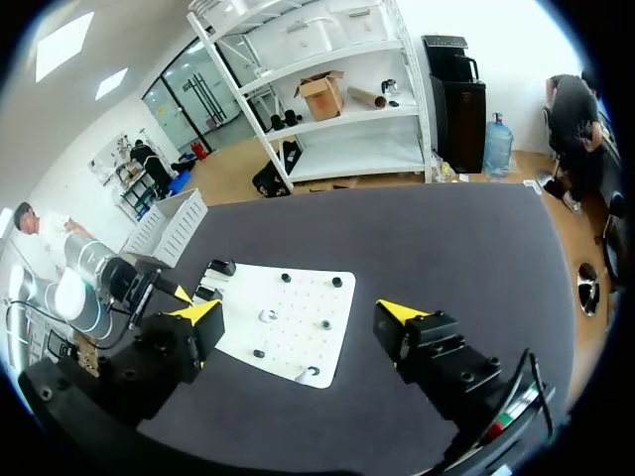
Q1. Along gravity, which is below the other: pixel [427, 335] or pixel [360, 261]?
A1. pixel [360, 261]

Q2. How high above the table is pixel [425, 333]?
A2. 17.6 centimeters

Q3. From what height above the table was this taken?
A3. 25.8 centimeters

